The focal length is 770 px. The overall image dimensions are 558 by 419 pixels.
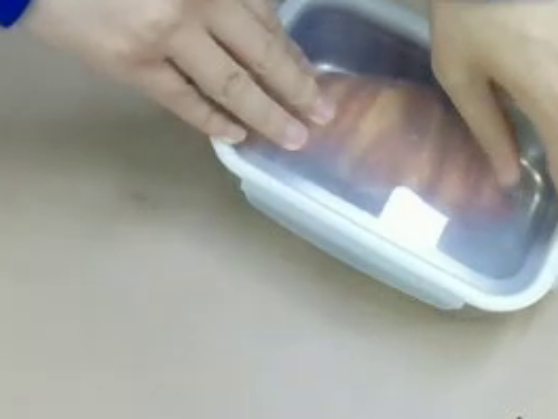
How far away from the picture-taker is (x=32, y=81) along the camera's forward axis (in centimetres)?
44.9

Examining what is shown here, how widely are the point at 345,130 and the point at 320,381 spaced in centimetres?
13.4

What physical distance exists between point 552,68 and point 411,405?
185 mm

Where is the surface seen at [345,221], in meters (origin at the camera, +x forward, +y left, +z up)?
(0.365, -0.032, -0.005)

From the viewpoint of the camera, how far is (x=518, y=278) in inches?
14.79

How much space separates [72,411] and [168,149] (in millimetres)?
156

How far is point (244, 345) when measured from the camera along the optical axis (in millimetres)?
395

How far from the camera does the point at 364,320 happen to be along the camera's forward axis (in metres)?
0.405

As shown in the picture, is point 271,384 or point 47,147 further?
point 47,147

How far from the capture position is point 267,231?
42.1 centimetres

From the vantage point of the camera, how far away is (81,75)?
45.2 cm

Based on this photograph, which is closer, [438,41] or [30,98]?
[438,41]

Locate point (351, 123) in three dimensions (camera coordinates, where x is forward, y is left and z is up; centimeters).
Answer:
(41.0, -3.9, 4.6)

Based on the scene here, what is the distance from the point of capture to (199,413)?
381 mm

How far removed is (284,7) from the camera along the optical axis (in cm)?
40.9

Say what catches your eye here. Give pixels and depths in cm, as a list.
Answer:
- roll (347, 128): 40.9 cm

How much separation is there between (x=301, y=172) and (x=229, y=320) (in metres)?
0.087
